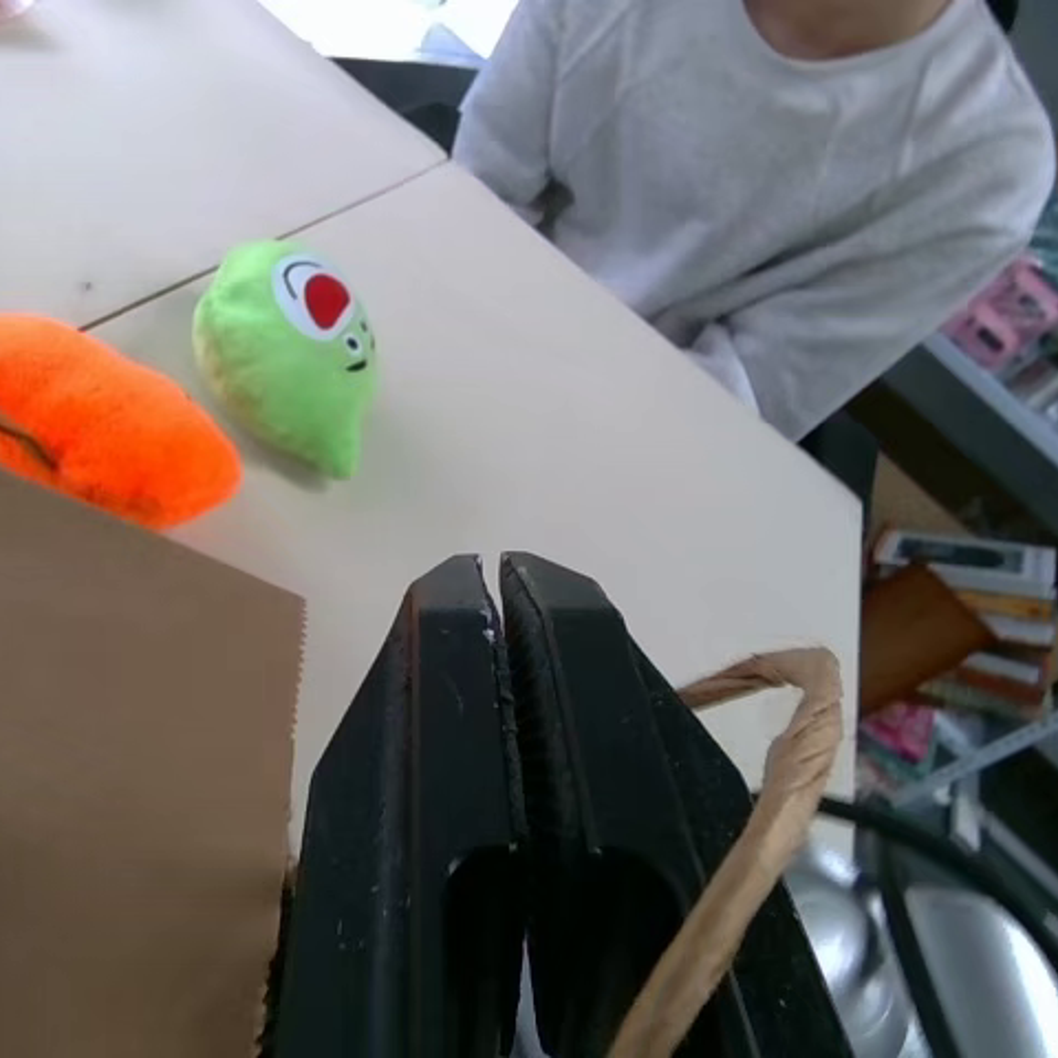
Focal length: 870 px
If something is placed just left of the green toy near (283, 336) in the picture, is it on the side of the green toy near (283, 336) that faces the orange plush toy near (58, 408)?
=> Yes.
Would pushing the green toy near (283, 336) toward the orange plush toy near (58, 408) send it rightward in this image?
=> No.
